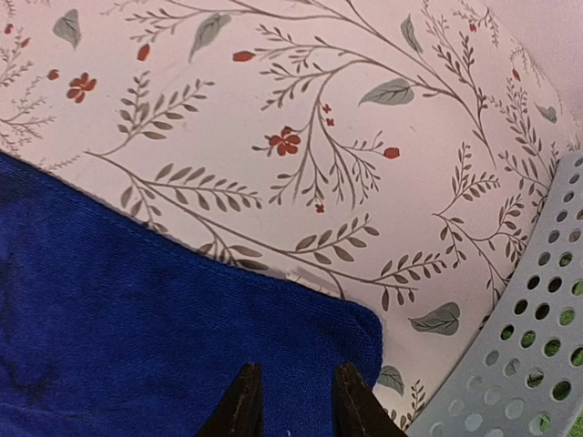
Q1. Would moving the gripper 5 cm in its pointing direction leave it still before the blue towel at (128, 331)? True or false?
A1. False.

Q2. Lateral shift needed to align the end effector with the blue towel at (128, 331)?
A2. Left 7.5 cm.

